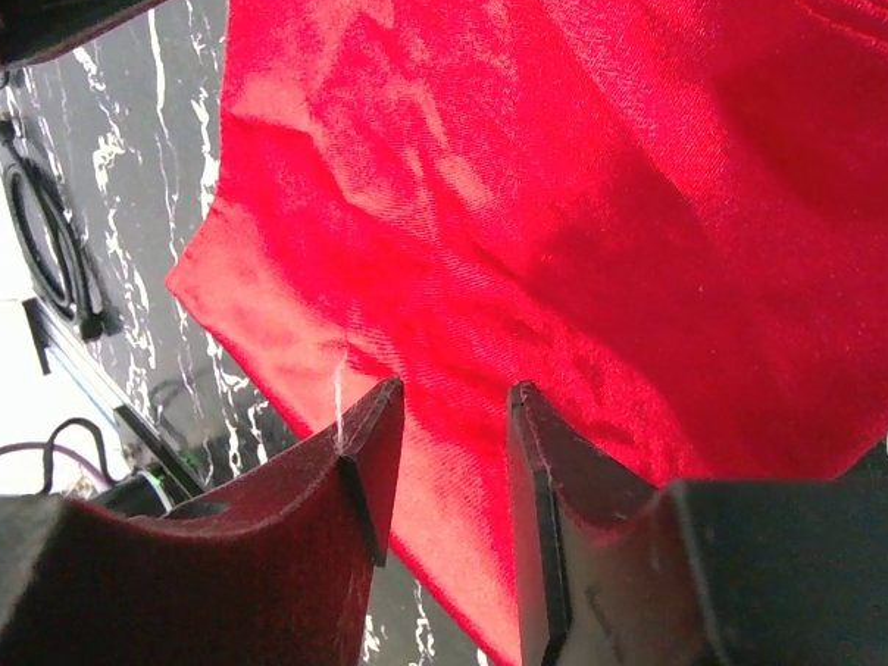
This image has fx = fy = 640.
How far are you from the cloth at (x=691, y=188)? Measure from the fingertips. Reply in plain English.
Straight-line range from the fingertips to the cloth at (x=691, y=188): 2.8 in.
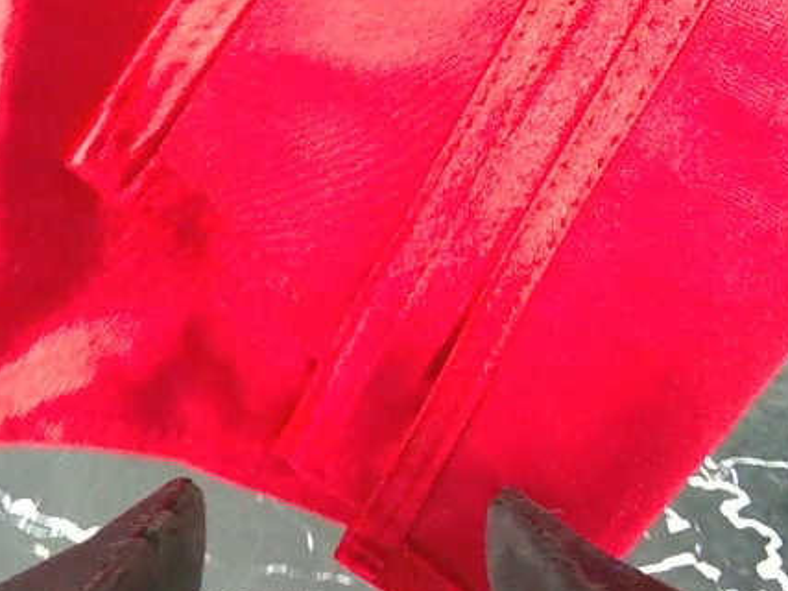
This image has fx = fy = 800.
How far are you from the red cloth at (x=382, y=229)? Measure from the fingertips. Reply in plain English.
Straight-line range from the fingertips to the red cloth at (x=382, y=229): 1.9 in.
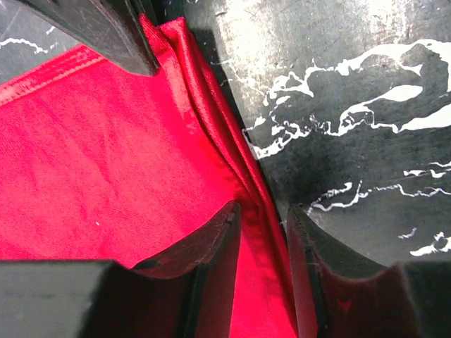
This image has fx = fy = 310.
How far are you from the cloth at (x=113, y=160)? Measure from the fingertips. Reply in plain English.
Straight-line range from the fingertips to the cloth at (x=113, y=160): 3.2 in.
